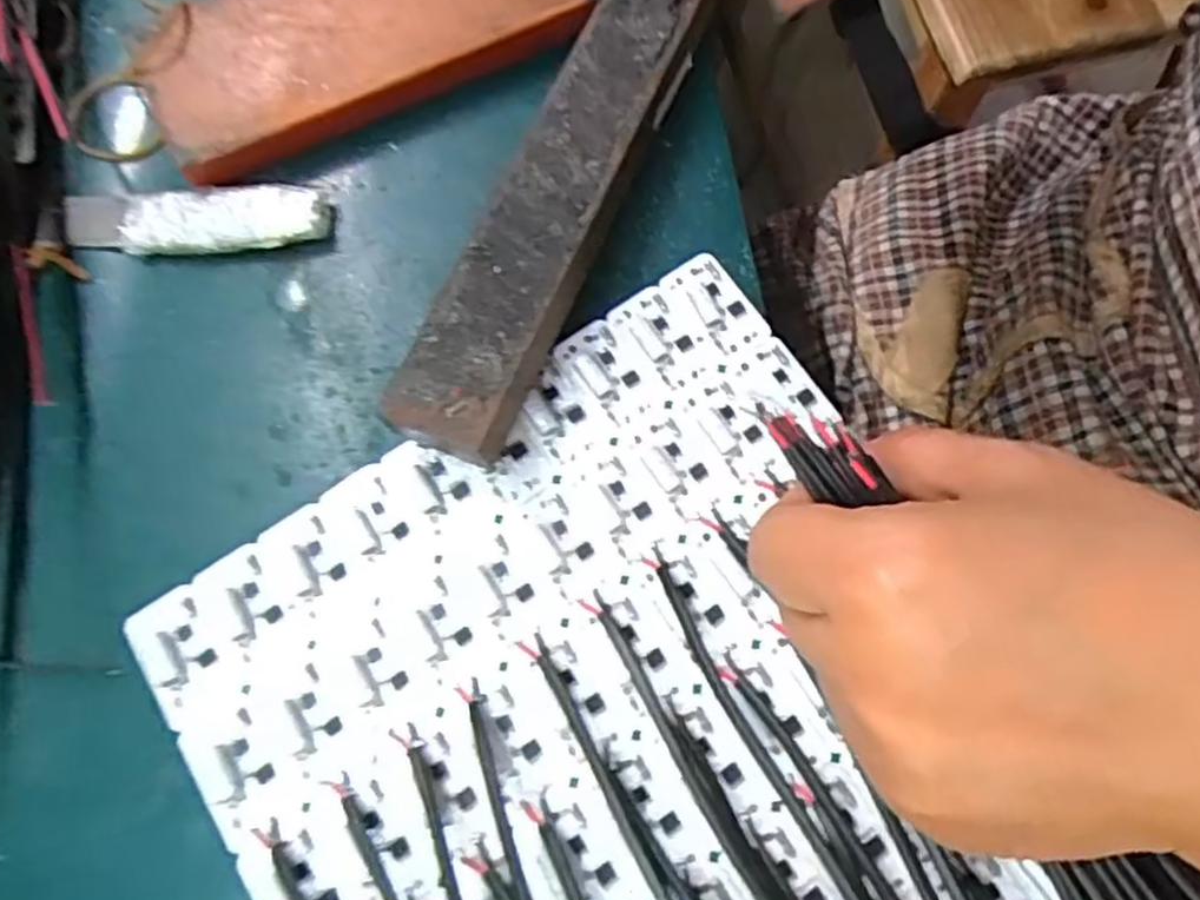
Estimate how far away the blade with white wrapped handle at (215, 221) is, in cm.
28.0
